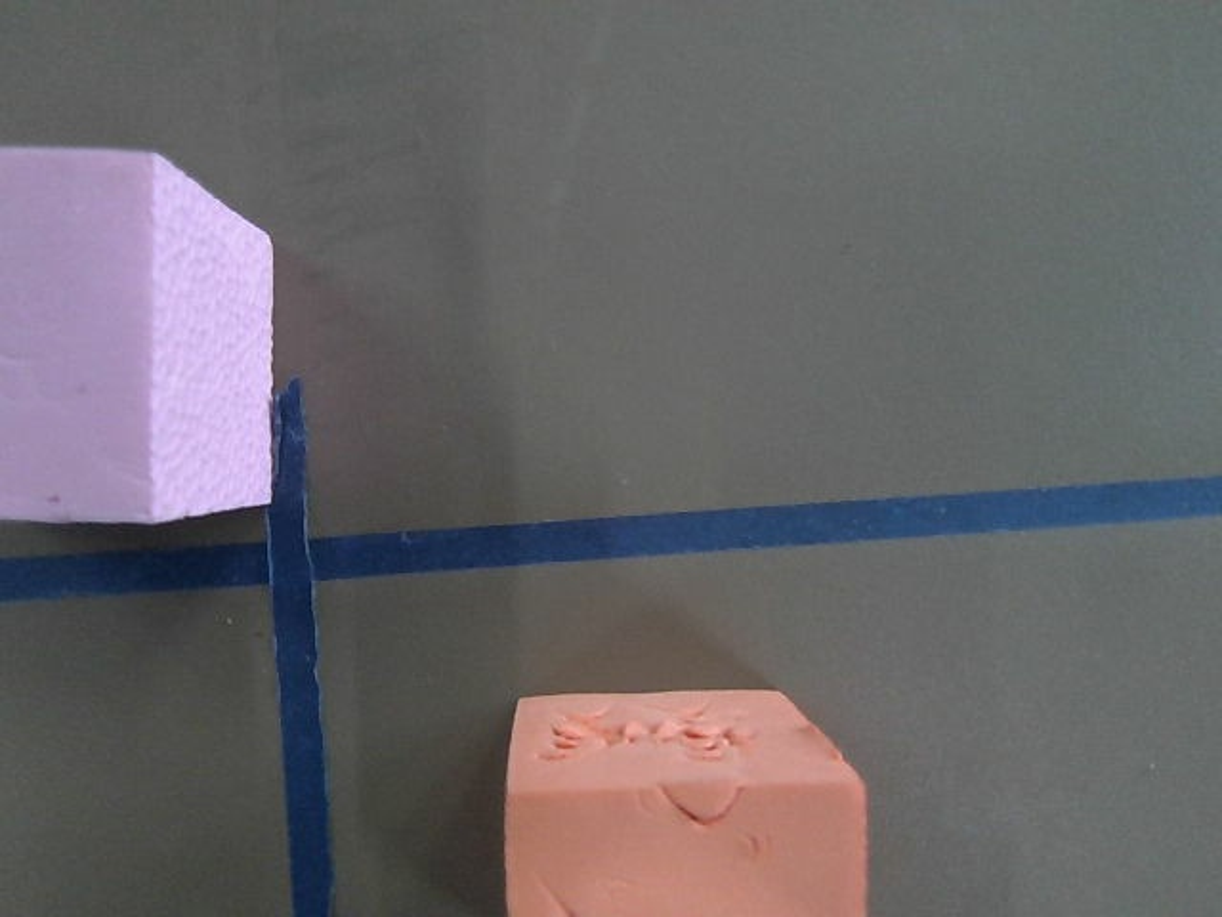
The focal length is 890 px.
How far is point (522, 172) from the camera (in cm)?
20.5
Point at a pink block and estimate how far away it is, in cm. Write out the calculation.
Pixel: (134, 277)
Endpoints: (136, 151), (136, 520)
Size in the image = 520 - 151 = 369 px
Actual size ~ 5.9 cm
Depth = focal length * actual size / size in the image = 890 * 5.9 / 369 = 14.2 cm
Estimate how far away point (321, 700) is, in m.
0.202
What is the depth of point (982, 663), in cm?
21.4
